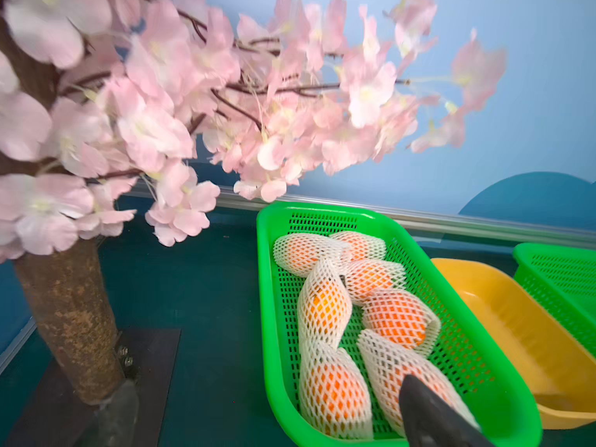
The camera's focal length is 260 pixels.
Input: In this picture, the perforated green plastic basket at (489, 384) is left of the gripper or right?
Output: Right.
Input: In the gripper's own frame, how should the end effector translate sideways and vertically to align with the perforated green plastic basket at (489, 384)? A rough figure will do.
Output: Right: 23 cm / down: 17 cm.
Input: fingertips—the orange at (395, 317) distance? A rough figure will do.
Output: ~29 cm.
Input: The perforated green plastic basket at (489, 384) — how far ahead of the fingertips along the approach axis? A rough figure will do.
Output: ~11 cm.
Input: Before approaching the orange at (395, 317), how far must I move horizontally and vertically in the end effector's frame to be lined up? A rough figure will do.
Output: Right: 16 cm / down: 16 cm.
